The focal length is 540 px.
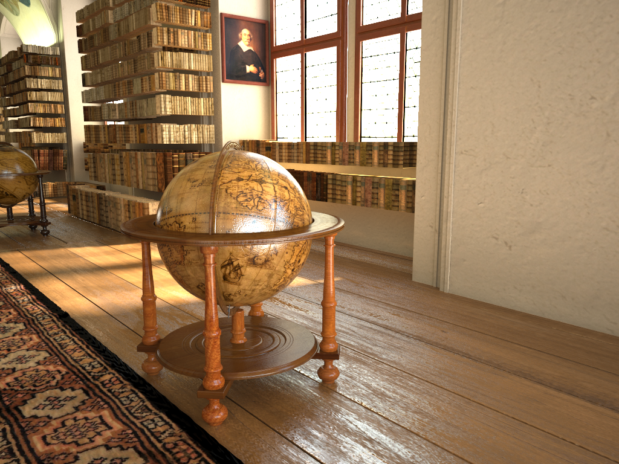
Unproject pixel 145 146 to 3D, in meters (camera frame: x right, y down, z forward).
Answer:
(-3.16, -1.86, 10.35)

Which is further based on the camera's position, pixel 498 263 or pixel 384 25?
pixel 384 25

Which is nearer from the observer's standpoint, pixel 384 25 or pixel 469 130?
pixel 469 130

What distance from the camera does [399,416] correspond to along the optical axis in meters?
2.85

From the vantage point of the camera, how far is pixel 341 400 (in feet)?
9.93

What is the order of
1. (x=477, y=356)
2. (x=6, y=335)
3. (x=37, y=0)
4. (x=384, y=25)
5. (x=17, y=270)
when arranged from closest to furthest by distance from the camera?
(x=477, y=356)
(x=6, y=335)
(x=17, y=270)
(x=384, y=25)
(x=37, y=0)

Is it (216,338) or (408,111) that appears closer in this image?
(216,338)

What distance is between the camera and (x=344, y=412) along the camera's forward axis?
288 centimetres

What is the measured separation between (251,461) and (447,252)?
3.25 metres

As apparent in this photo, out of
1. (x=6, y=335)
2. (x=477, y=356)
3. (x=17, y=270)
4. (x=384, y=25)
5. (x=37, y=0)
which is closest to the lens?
(x=477, y=356)

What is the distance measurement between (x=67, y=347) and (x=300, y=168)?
521 cm

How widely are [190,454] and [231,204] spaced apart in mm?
1203

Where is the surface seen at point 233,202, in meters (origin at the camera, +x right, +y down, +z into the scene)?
(-0.39, -0.21, 2.72)

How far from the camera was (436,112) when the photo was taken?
16.9ft

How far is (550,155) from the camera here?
4259 millimetres

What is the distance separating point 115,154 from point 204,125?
2223 mm

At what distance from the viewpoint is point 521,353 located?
370 cm

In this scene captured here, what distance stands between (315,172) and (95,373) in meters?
4.56

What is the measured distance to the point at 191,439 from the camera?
2578 mm

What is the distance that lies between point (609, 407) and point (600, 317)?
4.39 feet

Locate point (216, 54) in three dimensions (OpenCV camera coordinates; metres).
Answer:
(-1.42, -2.86, 8.15)

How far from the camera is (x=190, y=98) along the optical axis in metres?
7.87

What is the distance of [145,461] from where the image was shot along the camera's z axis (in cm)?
240
